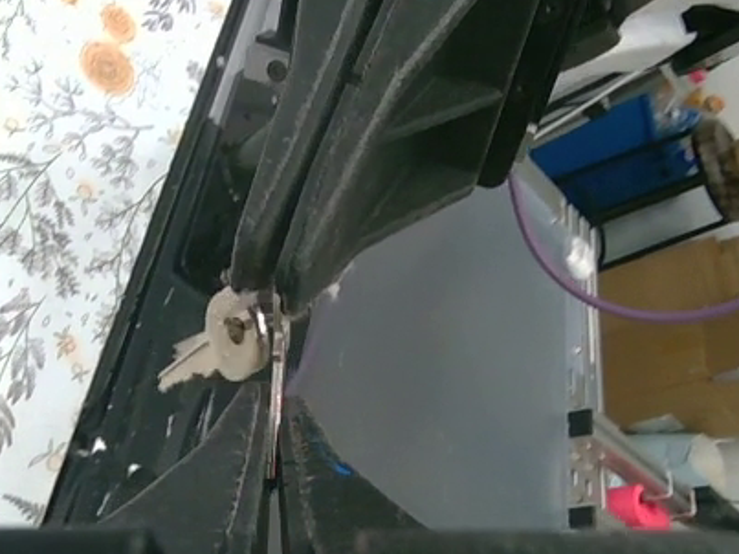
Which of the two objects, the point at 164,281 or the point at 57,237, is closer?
the point at 57,237

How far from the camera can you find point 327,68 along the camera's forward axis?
0.131 meters

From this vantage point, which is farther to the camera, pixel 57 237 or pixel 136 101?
pixel 136 101

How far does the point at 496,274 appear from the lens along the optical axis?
77.5 cm

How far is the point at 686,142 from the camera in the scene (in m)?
2.503

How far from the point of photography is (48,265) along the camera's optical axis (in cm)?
38.1

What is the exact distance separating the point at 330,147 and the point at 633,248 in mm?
2694

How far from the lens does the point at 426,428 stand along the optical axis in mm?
598

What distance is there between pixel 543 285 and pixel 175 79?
1.663 ft

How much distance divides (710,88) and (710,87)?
0.41 inches

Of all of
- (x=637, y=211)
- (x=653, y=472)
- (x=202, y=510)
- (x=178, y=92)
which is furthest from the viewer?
(x=637, y=211)

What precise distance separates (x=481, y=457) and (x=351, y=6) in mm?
564

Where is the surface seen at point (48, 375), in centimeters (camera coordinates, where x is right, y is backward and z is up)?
(-16.9, -36.0, -5.1)

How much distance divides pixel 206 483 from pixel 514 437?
25.37 inches

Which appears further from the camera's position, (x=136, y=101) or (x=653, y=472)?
(x=653, y=472)

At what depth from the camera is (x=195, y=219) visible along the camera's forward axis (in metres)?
0.467

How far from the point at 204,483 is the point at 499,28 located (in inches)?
4.68

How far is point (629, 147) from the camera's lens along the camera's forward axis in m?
2.643

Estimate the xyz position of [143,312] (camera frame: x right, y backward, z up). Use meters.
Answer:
(-0.136, -0.421, -0.021)

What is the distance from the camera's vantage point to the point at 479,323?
2.350 feet

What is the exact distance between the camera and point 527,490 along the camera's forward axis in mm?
689

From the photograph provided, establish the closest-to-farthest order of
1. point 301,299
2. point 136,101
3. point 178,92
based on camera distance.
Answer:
point 301,299 < point 136,101 < point 178,92

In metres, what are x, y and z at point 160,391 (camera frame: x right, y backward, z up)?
(-0.124, -0.412, -0.068)
